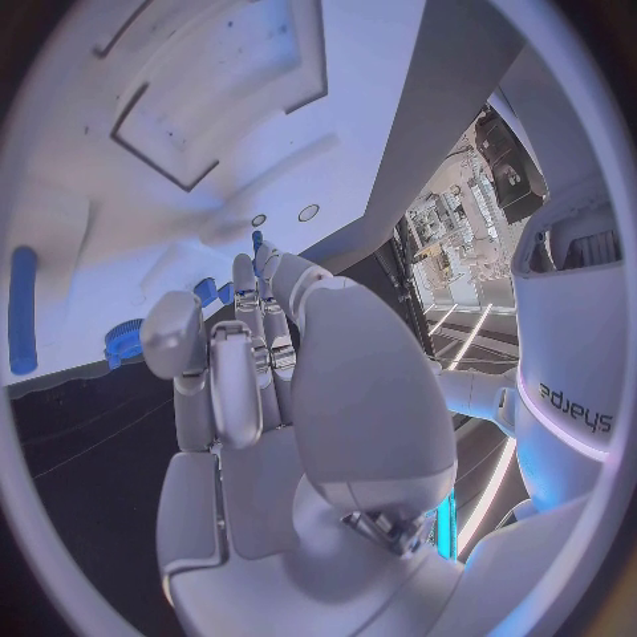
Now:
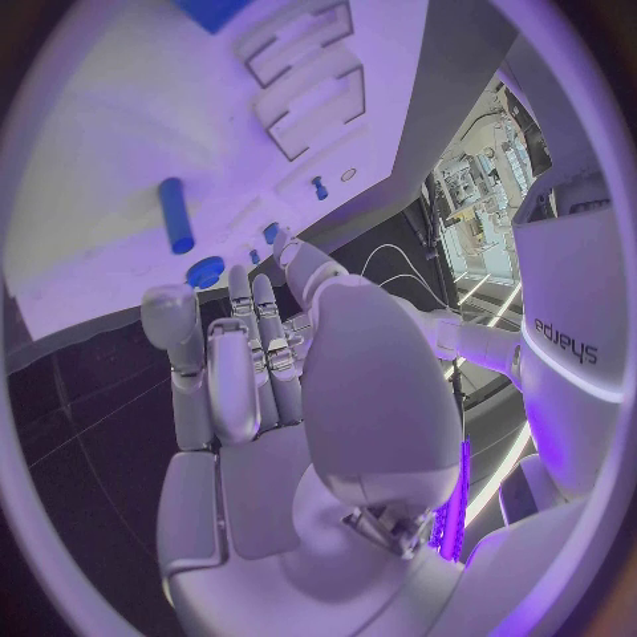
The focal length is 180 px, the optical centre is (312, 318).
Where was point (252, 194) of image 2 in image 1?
[161, 244]
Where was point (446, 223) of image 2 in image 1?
[414, 260]
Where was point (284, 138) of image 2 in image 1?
[161, 148]
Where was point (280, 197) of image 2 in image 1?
[208, 245]
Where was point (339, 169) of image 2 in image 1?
[294, 205]
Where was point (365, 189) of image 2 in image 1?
[332, 231]
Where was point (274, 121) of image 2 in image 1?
[132, 116]
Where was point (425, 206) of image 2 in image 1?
[397, 248]
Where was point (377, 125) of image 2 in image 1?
[350, 140]
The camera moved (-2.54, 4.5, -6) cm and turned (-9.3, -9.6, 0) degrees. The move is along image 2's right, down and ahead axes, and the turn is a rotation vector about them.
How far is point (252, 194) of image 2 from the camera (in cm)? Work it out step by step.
Same point in image 1: (161, 244)
Lens distortion: too large to triangulate
Depth by eye ≈ 16.1 cm
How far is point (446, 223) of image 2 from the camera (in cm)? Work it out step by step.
Same point in image 1: (414, 260)
Lens distortion: too large to triangulate
Depth by eye ≈ 250.9 cm
